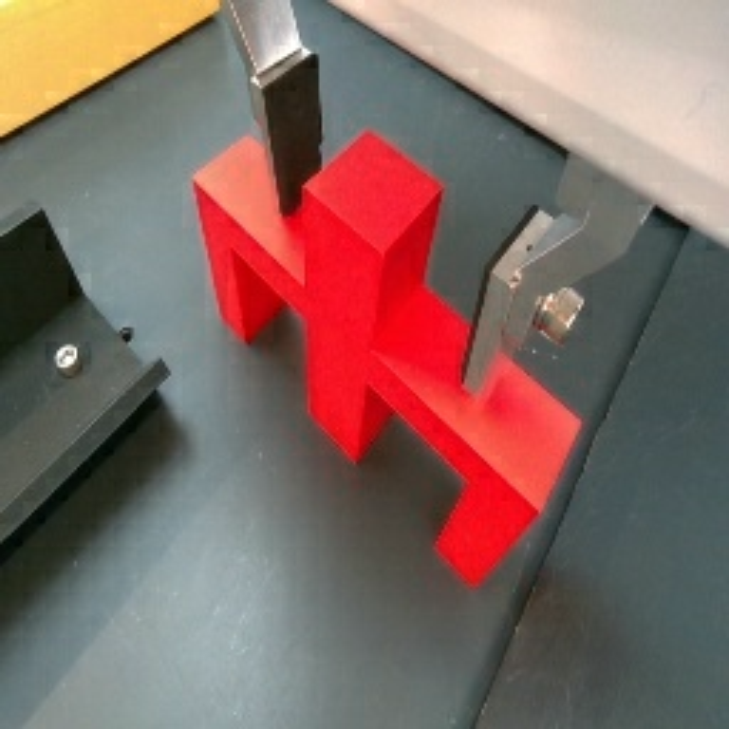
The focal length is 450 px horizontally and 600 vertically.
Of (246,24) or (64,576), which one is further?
(64,576)

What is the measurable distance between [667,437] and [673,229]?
6.10 inches

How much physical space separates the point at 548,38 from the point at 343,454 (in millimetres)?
156

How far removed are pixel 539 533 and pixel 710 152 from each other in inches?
6.22

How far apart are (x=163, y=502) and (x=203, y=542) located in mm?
23

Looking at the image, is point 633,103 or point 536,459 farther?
point 536,459

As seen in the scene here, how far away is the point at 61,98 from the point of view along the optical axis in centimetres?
29.2

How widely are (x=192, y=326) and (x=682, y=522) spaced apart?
0.222 metres

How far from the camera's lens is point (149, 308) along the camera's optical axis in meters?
0.230

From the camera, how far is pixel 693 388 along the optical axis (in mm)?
196

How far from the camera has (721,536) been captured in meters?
0.150

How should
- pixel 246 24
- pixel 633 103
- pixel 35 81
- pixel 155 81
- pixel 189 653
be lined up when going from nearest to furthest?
1. pixel 633 103
2. pixel 246 24
3. pixel 189 653
4. pixel 35 81
5. pixel 155 81

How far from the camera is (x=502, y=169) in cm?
30.1

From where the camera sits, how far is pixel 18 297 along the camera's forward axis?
197 millimetres

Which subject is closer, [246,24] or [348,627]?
[246,24]

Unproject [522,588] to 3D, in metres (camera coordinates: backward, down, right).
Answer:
(-0.184, 0.070, 0.069)

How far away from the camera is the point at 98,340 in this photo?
0.695 feet

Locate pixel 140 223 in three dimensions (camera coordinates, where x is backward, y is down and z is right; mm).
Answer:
(-255, -61, -125)

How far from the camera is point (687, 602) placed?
14.3 centimetres

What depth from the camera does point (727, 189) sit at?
0.061 m

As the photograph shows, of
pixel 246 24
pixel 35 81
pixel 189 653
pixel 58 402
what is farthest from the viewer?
pixel 35 81

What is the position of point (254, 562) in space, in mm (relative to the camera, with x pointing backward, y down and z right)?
(-180, 61, -41)

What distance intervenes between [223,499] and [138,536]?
35mm
